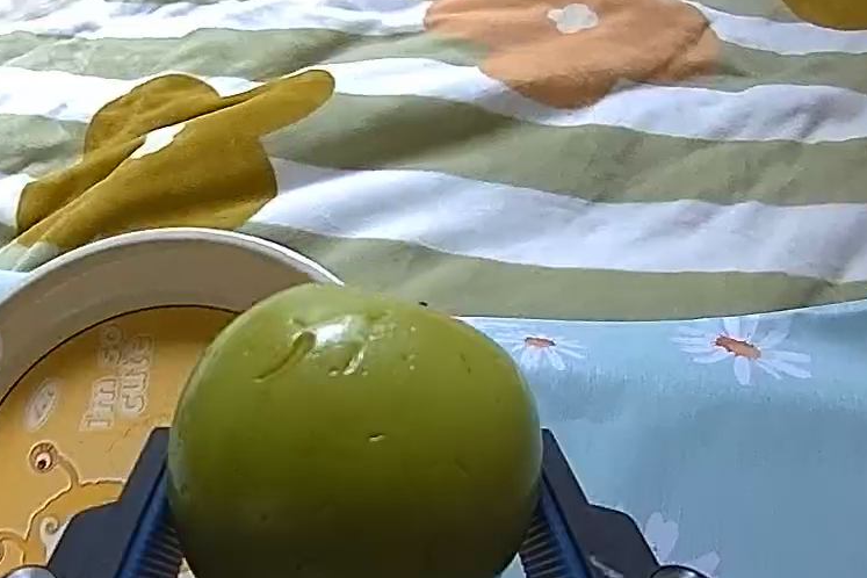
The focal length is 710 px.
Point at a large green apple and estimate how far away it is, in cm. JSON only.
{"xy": [354, 440], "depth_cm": 8.4}
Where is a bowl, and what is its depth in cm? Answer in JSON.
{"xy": [102, 336], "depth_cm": 27.8}
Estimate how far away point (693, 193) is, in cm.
51.1
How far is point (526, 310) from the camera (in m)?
0.48
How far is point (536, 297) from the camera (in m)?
0.48
